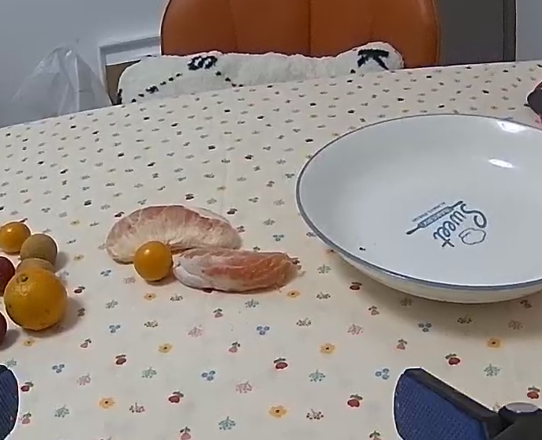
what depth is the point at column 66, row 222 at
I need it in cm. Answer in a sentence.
Relative to the camera, the point at column 66, row 222 sits at a depth of 44.2 cm.
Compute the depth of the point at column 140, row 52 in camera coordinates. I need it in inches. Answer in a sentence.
From the viewpoint of this photo, the point at column 140, row 52 is 69.8 in away.
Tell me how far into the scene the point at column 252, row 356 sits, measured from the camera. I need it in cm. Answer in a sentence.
The point at column 252, row 356 lies at roughly 30.2 cm from the camera.
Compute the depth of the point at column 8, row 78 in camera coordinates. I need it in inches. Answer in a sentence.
The point at column 8, row 78 has a depth from the camera of 72.4 in.
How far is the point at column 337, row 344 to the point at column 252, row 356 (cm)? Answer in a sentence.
The actual distance between the point at column 337, row 344 and the point at column 252, row 356 is close to 4.5 cm.
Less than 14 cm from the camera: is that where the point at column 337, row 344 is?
no
